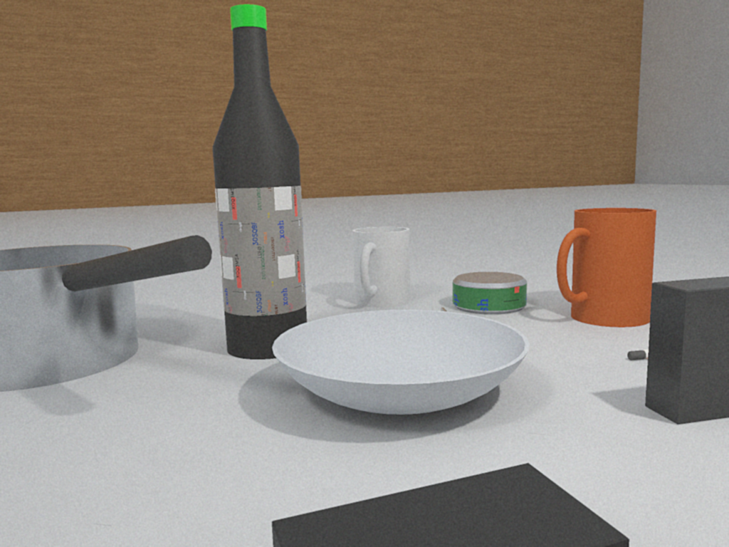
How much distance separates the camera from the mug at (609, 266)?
roughly 582 millimeters
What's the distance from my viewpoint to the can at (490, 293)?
roughly 648 millimeters
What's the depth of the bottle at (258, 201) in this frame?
roughly 497 millimeters
